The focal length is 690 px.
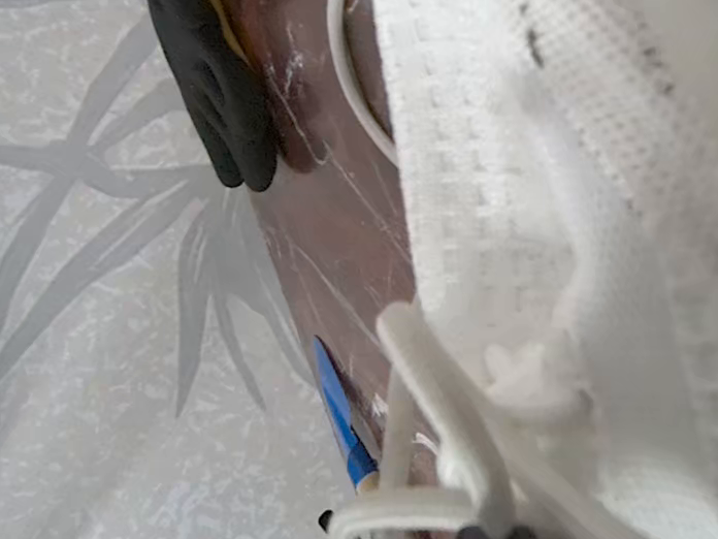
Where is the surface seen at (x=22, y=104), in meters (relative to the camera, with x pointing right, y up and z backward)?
(-0.270, 0.132, -0.622)

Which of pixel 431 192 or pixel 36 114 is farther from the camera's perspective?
pixel 36 114

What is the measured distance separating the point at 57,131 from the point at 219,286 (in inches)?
7.14

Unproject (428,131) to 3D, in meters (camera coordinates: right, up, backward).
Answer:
(0.013, 0.025, -0.130)

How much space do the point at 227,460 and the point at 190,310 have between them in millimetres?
132

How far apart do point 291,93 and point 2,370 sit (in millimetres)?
408

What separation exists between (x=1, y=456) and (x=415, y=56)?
0.616 meters

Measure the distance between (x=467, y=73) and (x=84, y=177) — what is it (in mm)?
577

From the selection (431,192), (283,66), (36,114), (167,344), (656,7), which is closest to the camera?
(656,7)

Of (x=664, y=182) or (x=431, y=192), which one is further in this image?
(x=431, y=192)

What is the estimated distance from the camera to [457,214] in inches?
5.06

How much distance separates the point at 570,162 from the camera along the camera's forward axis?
0.090m

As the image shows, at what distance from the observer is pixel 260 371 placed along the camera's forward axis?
2.274 feet

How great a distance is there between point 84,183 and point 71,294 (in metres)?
0.087

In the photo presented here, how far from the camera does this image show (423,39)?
0.125 m

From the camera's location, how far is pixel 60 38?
623 millimetres

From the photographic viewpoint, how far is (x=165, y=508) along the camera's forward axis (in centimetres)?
68.5

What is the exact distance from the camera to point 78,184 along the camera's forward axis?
0.639m

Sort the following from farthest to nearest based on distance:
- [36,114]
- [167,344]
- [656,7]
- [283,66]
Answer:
[167,344] → [36,114] → [283,66] → [656,7]

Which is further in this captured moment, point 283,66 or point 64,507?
point 64,507

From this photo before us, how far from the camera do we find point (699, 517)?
0.094m

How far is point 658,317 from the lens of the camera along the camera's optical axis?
0.284 feet

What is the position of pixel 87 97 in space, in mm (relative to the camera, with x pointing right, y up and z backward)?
(-225, 142, -633)
